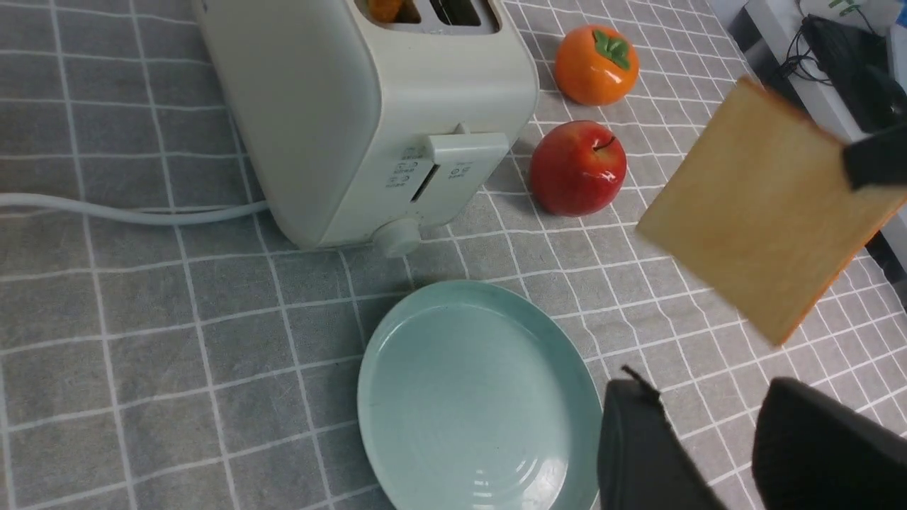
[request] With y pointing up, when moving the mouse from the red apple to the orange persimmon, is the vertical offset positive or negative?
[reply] positive
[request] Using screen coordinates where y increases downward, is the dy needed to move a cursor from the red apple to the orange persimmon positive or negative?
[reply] negative
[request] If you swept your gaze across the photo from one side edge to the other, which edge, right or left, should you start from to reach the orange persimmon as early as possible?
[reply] right
